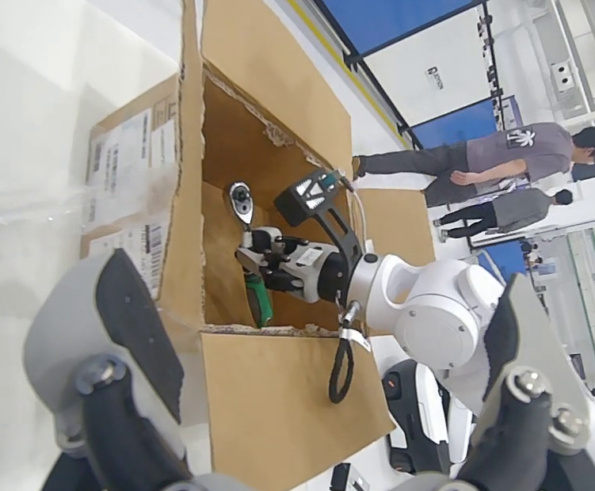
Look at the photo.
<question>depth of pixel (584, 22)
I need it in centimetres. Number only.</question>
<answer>522.6</answer>
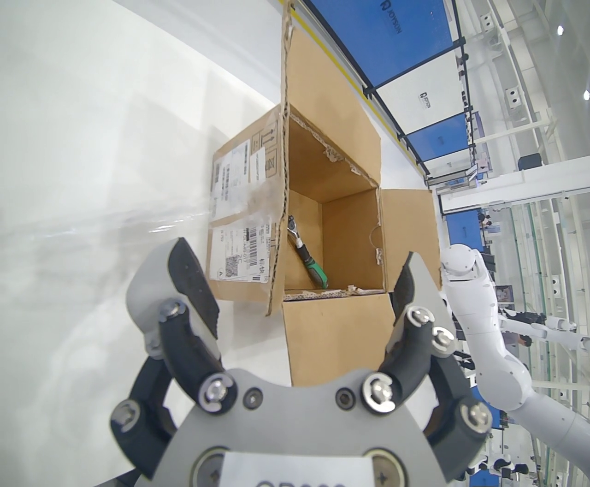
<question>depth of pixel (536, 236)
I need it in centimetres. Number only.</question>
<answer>498.9</answer>
